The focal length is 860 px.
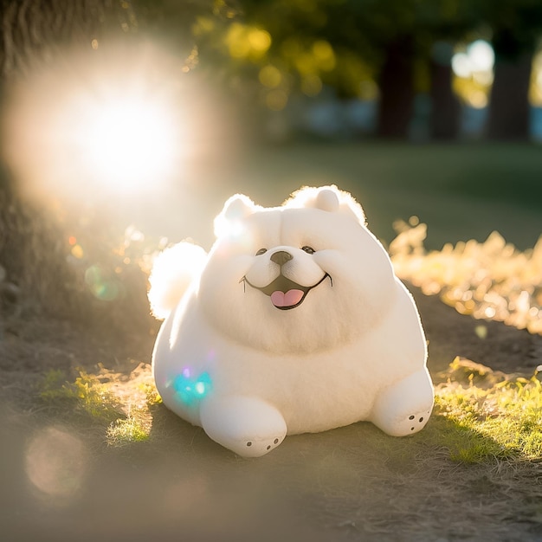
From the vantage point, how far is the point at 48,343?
6809mm

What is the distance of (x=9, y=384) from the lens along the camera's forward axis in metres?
5.82

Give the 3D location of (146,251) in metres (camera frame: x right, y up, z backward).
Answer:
(-1.10, 0.17, -7.66)

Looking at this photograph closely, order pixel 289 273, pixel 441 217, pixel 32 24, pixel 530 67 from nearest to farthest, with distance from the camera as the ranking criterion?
pixel 289 273 → pixel 32 24 → pixel 441 217 → pixel 530 67

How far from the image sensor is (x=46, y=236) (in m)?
7.43

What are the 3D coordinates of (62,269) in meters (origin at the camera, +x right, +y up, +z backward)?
(-1.78, 0.01, -7.38)

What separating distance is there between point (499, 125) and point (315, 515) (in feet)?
78.3

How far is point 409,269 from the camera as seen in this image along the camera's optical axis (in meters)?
8.95

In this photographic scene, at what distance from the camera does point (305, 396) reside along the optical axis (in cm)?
449

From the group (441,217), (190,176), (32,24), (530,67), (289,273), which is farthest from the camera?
(530,67)

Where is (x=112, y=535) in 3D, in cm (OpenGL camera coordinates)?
(-70, -117, -381)

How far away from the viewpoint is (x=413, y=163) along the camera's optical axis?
2053 centimetres

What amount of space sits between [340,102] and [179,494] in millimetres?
41910

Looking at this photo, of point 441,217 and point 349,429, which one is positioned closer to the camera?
point 349,429

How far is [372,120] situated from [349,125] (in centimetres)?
178

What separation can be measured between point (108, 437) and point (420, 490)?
1.76 m

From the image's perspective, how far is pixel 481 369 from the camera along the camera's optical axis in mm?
6180

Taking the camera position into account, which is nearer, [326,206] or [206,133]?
[326,206]

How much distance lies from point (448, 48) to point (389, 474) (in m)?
24.6

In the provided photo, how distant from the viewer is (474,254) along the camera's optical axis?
10031mm

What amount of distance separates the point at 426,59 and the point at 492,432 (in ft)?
75.4

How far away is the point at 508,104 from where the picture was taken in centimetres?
2570

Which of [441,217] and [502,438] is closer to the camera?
[502,438]
